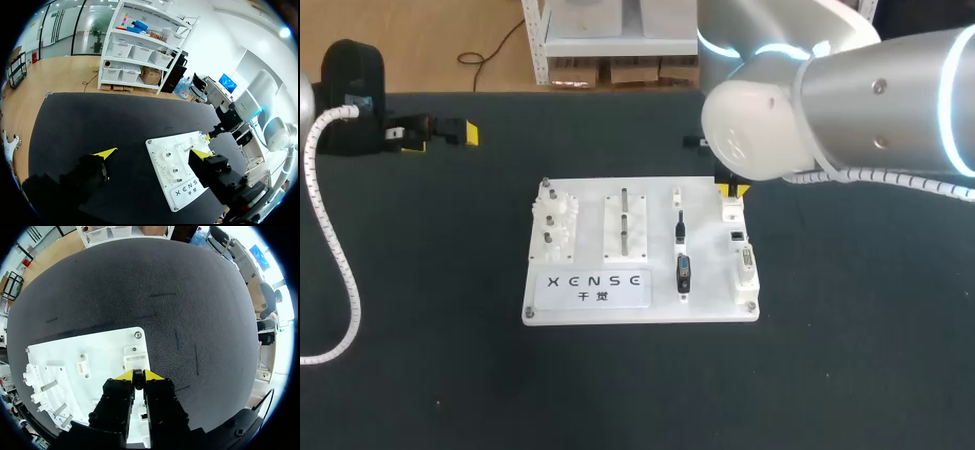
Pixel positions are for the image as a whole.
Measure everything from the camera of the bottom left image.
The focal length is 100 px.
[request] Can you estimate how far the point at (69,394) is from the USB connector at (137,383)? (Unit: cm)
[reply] ~13.7 cm
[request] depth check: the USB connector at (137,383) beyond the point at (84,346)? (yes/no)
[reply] no
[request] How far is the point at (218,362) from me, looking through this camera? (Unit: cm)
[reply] Depth: 14.9 cm.
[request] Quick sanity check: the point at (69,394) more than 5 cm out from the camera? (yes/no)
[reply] yes
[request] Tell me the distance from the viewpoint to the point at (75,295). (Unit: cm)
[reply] The depth is 13.6 cm.
